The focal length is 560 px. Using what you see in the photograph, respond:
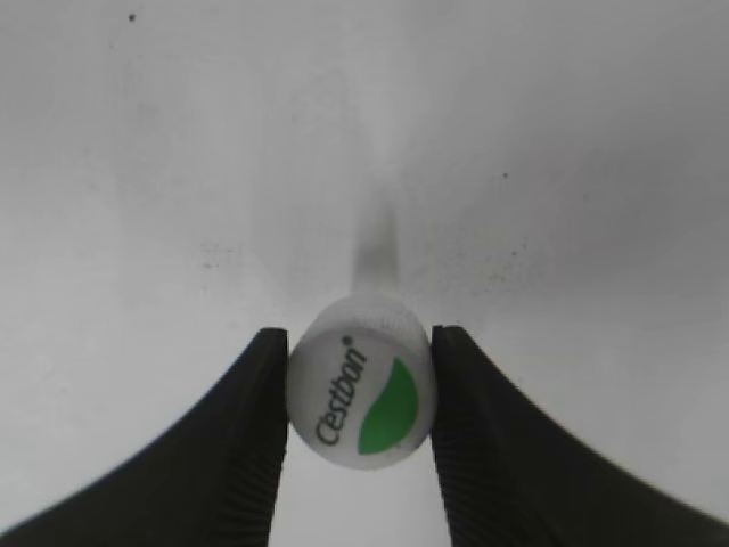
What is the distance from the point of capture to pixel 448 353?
4.05 inches

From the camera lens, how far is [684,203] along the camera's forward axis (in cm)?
13.9

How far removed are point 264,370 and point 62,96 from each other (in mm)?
90

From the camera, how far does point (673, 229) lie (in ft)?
0.462

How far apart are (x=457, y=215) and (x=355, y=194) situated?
2.6 cm

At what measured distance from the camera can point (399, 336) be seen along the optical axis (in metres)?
0.105

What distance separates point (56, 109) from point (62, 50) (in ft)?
0.046

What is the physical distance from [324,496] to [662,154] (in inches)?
5.11

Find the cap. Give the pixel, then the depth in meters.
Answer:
[361,393], 0.105 meters

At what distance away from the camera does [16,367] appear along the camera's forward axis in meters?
0.155

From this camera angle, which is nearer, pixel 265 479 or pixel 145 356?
pixel 265 479

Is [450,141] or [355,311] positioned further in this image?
[450,141]

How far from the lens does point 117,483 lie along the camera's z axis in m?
0.067

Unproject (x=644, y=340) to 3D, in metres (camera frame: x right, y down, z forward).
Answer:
(0.073, 0.023, 0.149)

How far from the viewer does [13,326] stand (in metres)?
0.151

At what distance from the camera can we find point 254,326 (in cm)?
15.1

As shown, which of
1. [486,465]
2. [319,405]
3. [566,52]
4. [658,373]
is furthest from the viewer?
[658,373]

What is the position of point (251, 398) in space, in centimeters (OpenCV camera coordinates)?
(-1.8, 2.3, 8.8)
